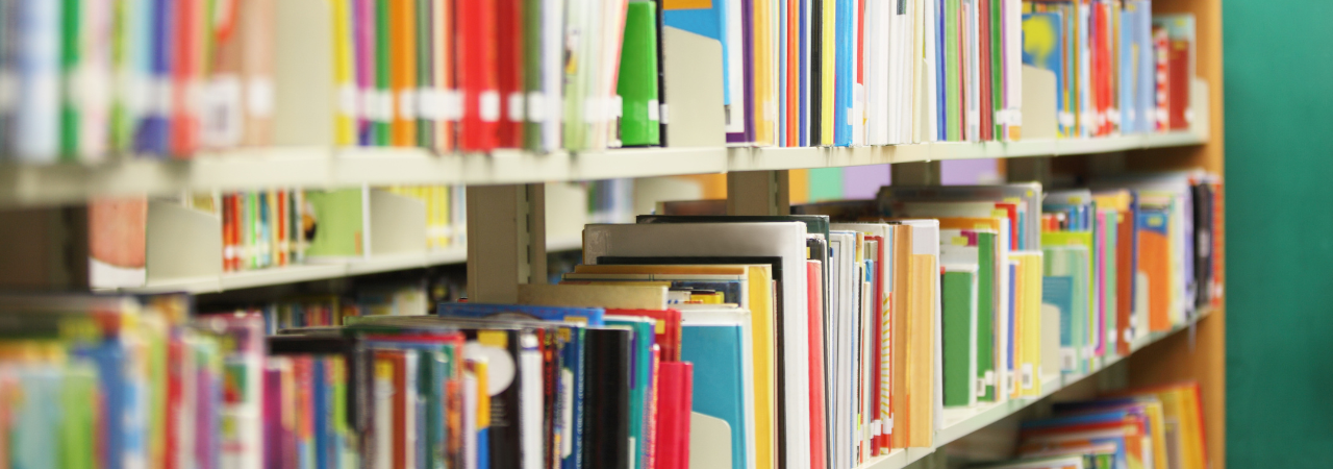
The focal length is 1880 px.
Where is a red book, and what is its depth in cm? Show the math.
Position in the image: (1177, 85)
Edges: (1177, 40), (1177, 129)
Span in the image = 129 - 40 = 89 px
Physical span ~ 17.8 cm
Depth = focal length * physical span / span in the image = 1880 * 17.8 / 89 = 376.0 cm
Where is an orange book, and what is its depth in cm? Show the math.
Position in the image: (1156, 268)
Edges: (1151, 212), (1161, 329)
Span in the image = sqrt((1161 - 1151)**2 + (329 - 212)**2) = 117 px
Physical span ~ 21.9 cm
Depth = focal length * physical span / span in the image = 1880 * 21.9 / 117 = 351.9 cm
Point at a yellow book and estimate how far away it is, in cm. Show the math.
Position in the image: (922, 350)
Edges: (919, 446), (924, 254)
Span in the image = sqrt((924 - 919)**2 + (446 - 254)**2) = 192 px
Physical span ~ 26.3 cm
Depth = focal length * physical span / span in the image = 1880 * 26.3 / 192 = 257.5 cm
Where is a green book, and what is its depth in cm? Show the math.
Position in the image: (986, 312)
Edges: (986, 401), (988, 232)
Span in the image = sqrt((988 - 986)**2 + (401 - 232)**2) = 169 px
Physical span ~ 25.1 cm
Depth = focal length * physical span / span in the image = 1880 * 25.1 / 169 = 279.2 cm
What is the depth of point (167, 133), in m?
1.661
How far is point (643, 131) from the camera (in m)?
2.076
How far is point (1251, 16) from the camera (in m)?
3.942
